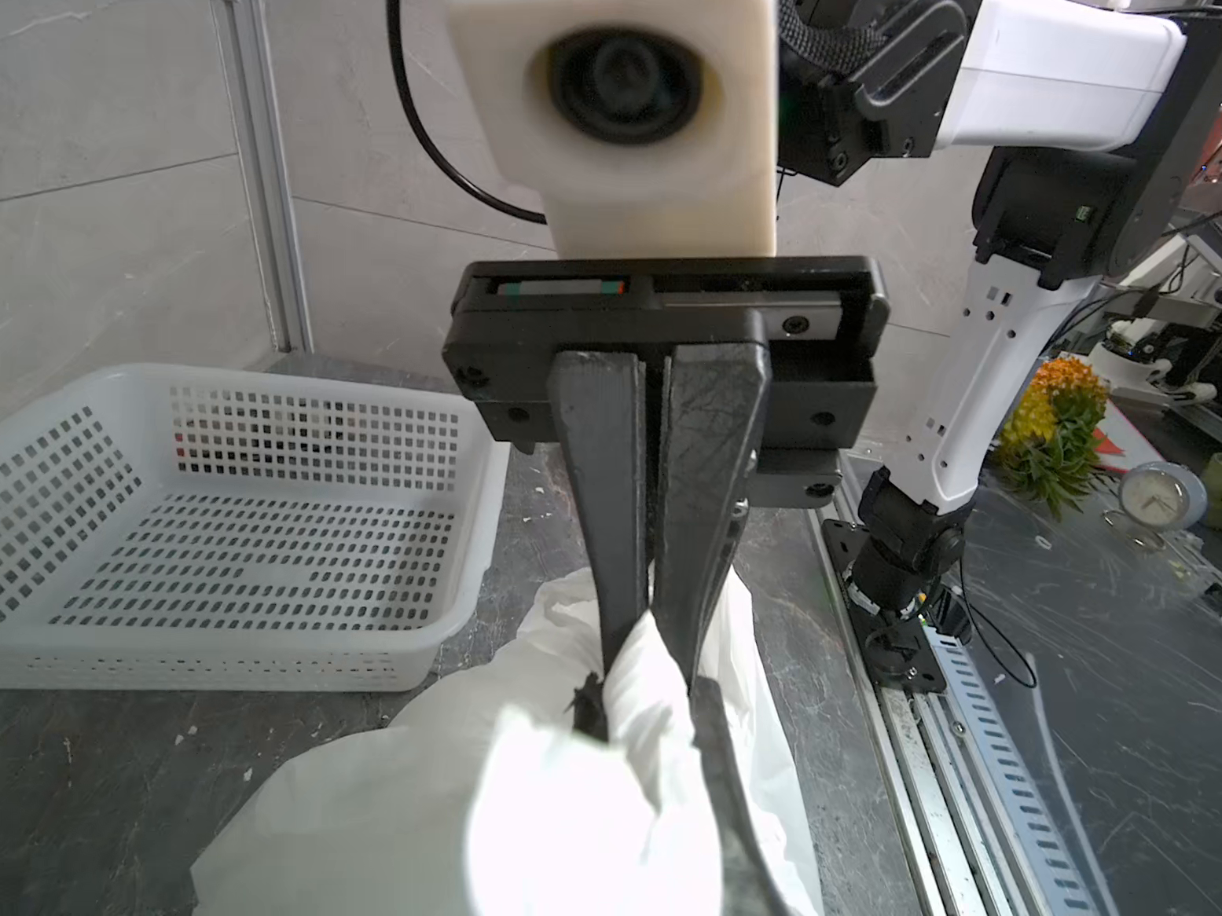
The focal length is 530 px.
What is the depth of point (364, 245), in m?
0.717
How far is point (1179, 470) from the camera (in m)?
0.780
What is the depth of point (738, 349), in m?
0.101
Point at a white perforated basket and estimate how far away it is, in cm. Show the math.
Position in the image: (195, 528)
Opposite edges: (198, 688), (201, 368)
Apparent size = sqrt((201 - 198)^2 + (688 - 368)^2) = 320 px
Real size ≈ 26.0 cm
Depth = focal length * real size / apparent size = 530 * 26.0 / 320 = 43.1 cm
